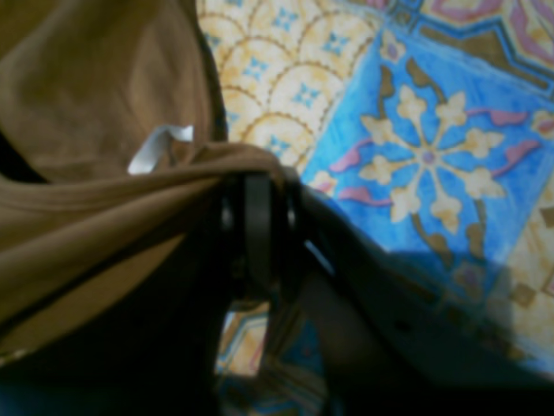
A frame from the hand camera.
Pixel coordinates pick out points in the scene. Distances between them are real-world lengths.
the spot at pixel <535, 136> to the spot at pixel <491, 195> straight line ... 3 cm.
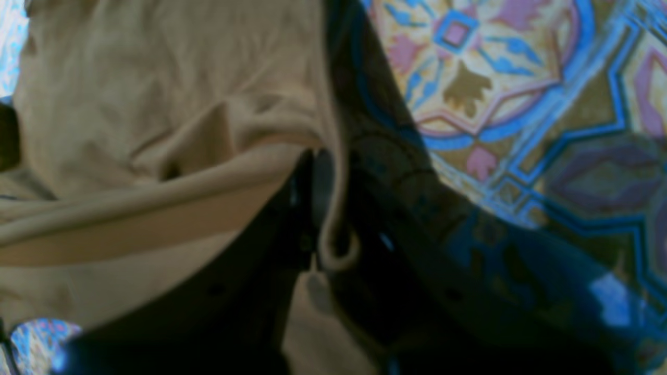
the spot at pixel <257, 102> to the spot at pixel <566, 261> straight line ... 14 cm.
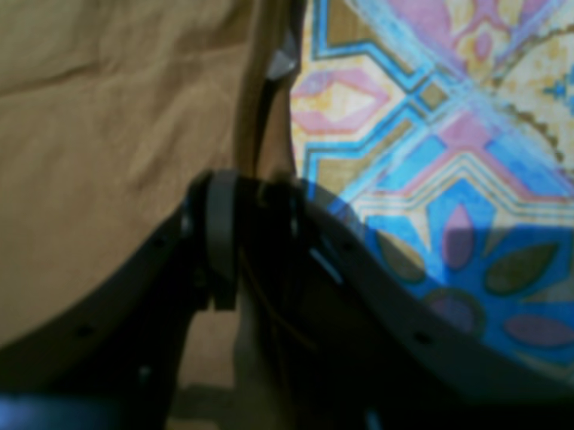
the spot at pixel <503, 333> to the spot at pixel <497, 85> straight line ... 7 cm.
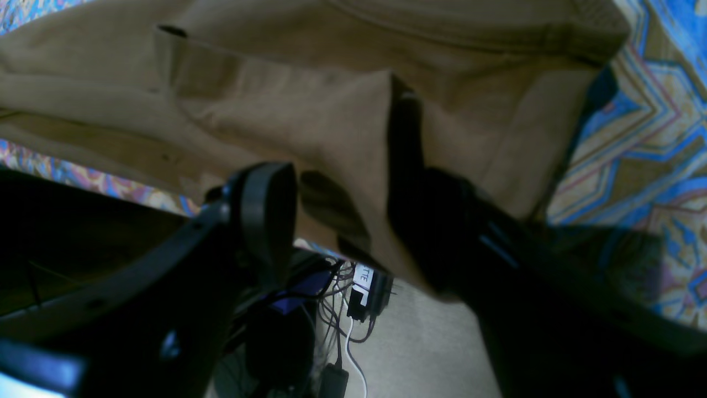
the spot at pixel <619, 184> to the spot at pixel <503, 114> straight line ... 6 cm.
